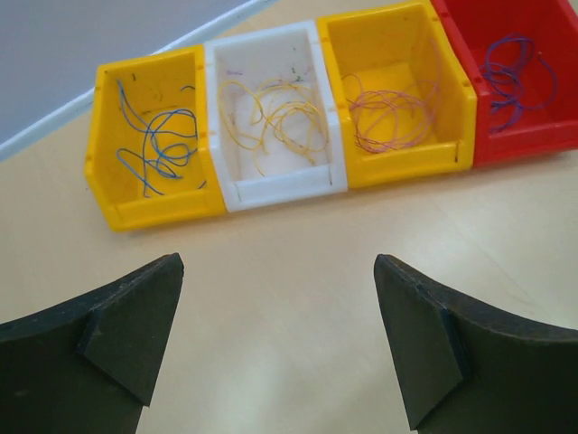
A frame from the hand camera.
**If we only count the gripper's forward direction, how far is the red bin seen at (474, 23) from the fingertips? Tell me briefly.**
Roughly 32.3 cm.

**How far to the side of the end effector does the red bin seen at (474, 23) lie? Tell me briefly.**
20.5 cm to the right or so.

**gripper has to go left to reach the yellow bin seen at (396, 47)?**
no

**Is the gap between the fingertips and the white bin seen at (284, 53) smaller than 20 cm?**
no

